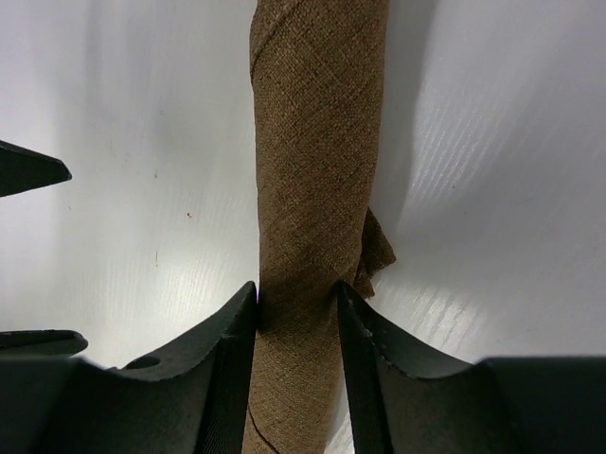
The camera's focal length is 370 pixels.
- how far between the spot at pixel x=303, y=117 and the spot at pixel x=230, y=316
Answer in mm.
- 65mm
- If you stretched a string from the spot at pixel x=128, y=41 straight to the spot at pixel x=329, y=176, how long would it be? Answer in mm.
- 136mm
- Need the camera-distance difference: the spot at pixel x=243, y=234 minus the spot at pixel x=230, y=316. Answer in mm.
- 82mm
